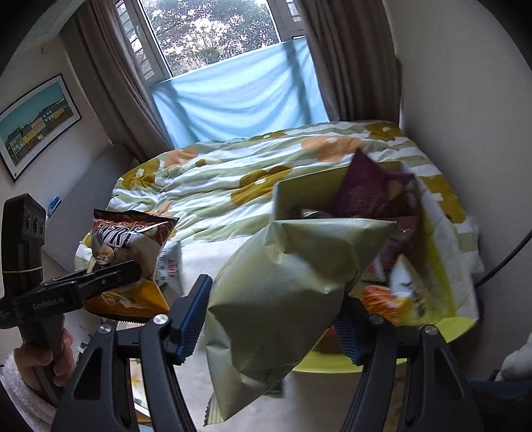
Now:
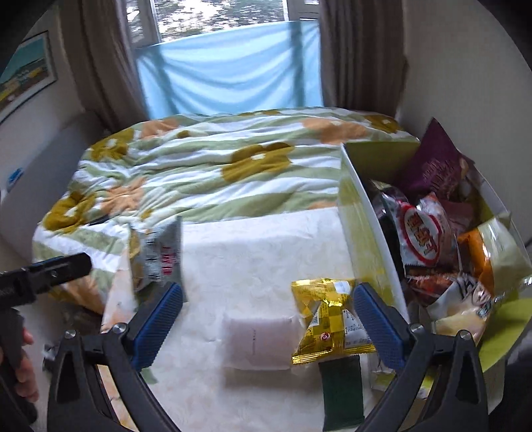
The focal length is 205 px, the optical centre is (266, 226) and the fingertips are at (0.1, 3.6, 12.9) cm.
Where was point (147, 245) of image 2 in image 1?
[160, 259]
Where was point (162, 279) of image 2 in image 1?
[169, 280]
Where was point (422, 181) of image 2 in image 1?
[350, 205]
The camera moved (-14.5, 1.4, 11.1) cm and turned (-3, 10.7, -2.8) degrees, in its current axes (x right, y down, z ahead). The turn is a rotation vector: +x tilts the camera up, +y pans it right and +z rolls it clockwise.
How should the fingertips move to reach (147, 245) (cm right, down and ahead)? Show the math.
Match in image 1: (160, 259)
Lens distortion: too large to triangulate
Depth by eye ≈ 24.2 cm
Right of the camera ≈ -16.1 cm
Down from the camera ≈ 2.5 cm
Offset = (right, down, depth) - fingertips = (-16.1, 2.5, 24.2) - (0.1, 3.6, 12.9) = (-16.2, -1.1, 11.3) cm
Between the fingers? no
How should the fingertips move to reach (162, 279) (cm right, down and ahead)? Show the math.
Match in image 1: (169, 280)
Lens distortion: too large to triangulate
Depth by eye ≈ 24.0 cm
Right of the camera ≈ -13.8 cm
Down from the camera ≈ 7.1 cm
Offset = (right, down, depth) - fingertips = (-13.8, 7.1, 24.0) - (0.1, 3.6, 12.9) = (-13.9, 3.5, 11.1) cm
Between the fingers? no
